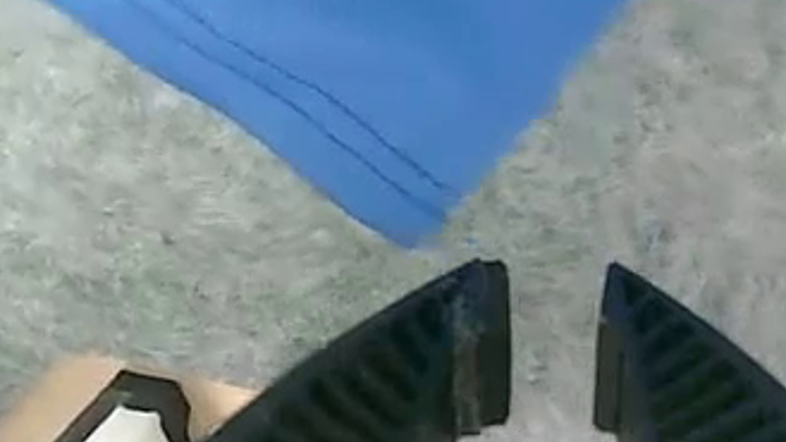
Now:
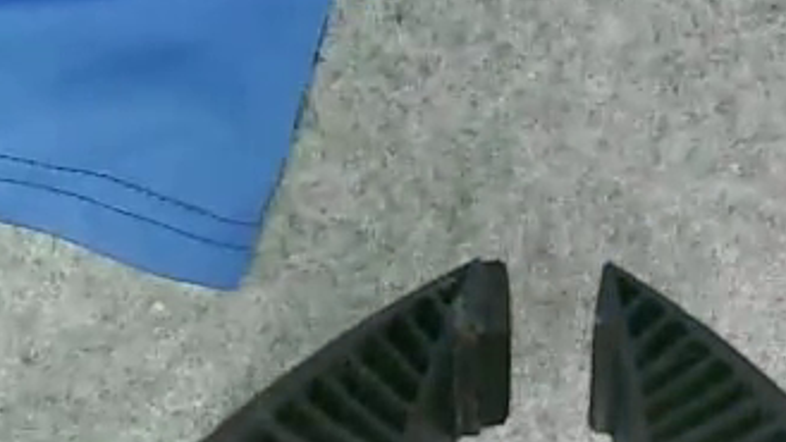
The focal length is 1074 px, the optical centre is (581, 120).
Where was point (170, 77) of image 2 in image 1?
[429, 19]
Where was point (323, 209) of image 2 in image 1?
[525, 196]
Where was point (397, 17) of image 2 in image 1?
[681, 36]
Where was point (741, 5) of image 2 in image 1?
out of view
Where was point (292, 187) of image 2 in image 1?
[502, 165]
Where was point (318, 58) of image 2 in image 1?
[589, 51]
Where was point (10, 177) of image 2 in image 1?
[229, 63]
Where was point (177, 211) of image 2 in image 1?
[383, 152]
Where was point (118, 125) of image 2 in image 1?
[357, 47]
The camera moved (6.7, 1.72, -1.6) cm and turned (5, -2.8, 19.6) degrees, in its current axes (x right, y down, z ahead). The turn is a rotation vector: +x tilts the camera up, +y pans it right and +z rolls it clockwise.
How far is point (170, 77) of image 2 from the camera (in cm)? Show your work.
Same point in image 1: (429, 19)
Lens distortion: small
Corrected for the turn = (429, 19) rotated by (-5, 2.8, -19.6) degrees = (473, 159)
Shift in x = 473 − 170 = 303 px
Pixels from centre = 473 − 581 = -108 px
Depth = (focal length × move right − pixels from centre × move ahead) ÷ shift = (1074 × 6.7 − (-108) × (-1.6)) ÷ 303 = (7195.8 − 172.8) ÷ 303 = 7023 ÷ 303 = 23.2 cm
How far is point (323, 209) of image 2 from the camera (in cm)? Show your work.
Same point in image 1: (525, 196)
Lens distortion: small
Corrected for the turn = (525, 196) rotated by (-5, 2.8, -19.6) degrees = (621, 295)
Shift in x = 621 − 323 = 298 px
Pixels from centre = 621 − 581 = 40 px
Depth = (focal length × move right − pixels from centre × move ahead) ÷ shift = (1074 × 6.7 − 40 × (-1.6)) ÷ 298 = (7195.8 − (-64)) ÷ 298 = 7259.8 ÷ 298 = 24.4 cm
